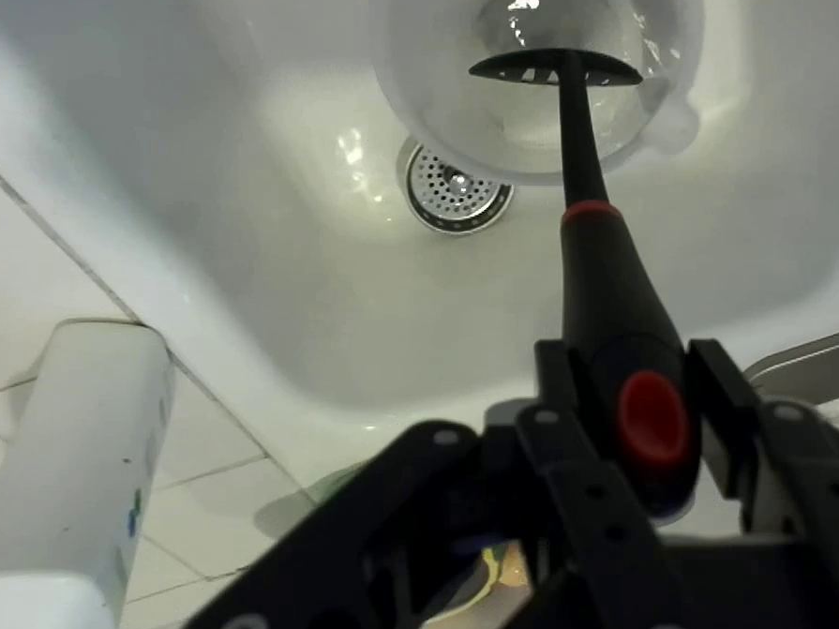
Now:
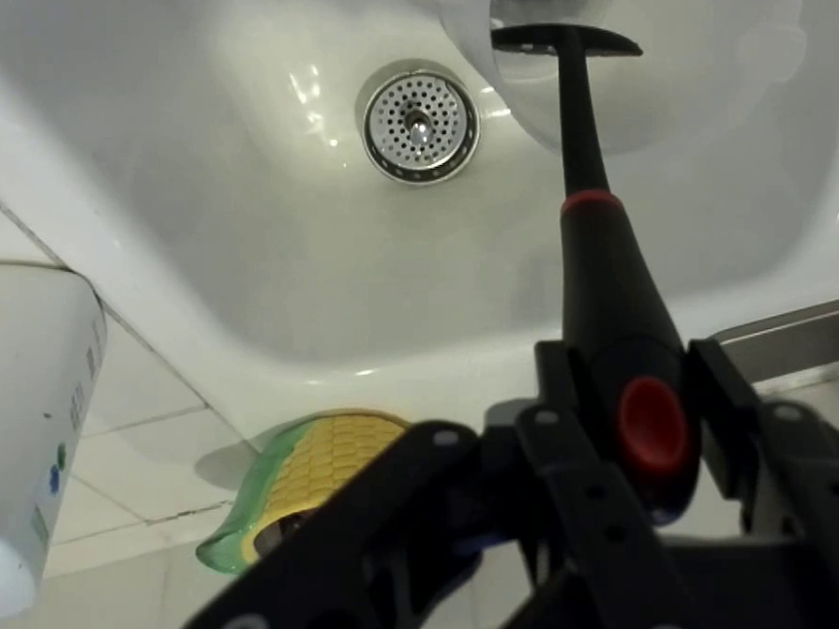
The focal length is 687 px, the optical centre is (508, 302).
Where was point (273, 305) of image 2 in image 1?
[327, 353]
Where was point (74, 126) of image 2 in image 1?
[148, 190]
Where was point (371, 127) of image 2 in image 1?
[412, 182]
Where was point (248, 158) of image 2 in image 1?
[299, 218]
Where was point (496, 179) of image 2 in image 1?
[533, 224]
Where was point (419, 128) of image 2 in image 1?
[457, 180]
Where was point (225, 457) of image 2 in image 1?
[283, 508]
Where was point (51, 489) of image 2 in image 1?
[128, 534]
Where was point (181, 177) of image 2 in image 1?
[240, 236]
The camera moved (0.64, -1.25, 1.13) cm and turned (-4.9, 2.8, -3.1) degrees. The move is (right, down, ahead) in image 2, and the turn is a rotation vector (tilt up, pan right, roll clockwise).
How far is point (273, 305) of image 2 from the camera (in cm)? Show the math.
Match in image 1: (327, 353)
Lens distortion: small
With the camera's turn undone = (327, 353) rotated by (4.9, -2.8, 3.1) degrees = (290, 284)
Parallax in y = 284 - 305 = -21 px
Pixels from centre = 284 - 302 = -18 px
Depth = (focal length * move down - pixels from centre * move ahead) / parallax = (687 * (-1.25) - (-18) * 1.13) / (-21) = (-858.75 - (-20.34)) / (-21) = -838.41 / (-21) = 39.9 cm
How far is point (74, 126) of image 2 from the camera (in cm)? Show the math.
Match in image 1: (148, 190)
Lens distortion: small
With the camera's turn undone = (148, 190) rotated by (4.9, -2.8, 3.1) degrees = (105, 103)
Parallax in x = 105 - 74 = 31 px
Pixels from centre = 105 - 508 = -403 px
Depth = (focal length * move right - pixels from centre * move ahead) / parallax = (687 * 0.64 - (-403) * 1.13) / 31 = (439.68 - (-455.39)) / 31 = 895.07 / 31 = 28.9 cm
